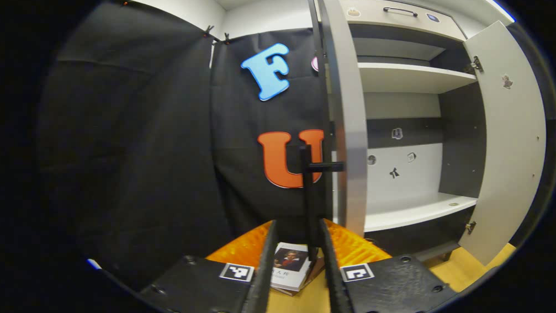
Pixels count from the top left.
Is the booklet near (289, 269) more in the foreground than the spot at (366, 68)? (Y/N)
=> N
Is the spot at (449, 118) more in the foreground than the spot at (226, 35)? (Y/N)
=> Y
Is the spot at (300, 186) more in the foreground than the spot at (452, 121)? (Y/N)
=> N
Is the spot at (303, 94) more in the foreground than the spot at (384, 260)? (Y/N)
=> N
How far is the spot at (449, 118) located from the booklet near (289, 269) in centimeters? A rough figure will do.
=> 87
